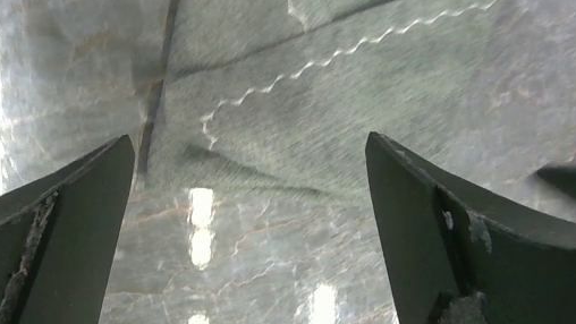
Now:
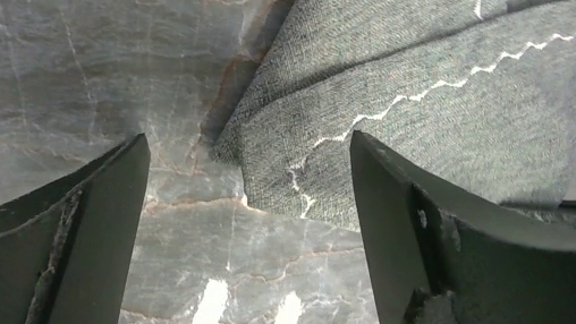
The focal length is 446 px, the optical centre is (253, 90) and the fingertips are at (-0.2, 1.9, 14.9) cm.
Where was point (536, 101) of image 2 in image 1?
[404, 71]
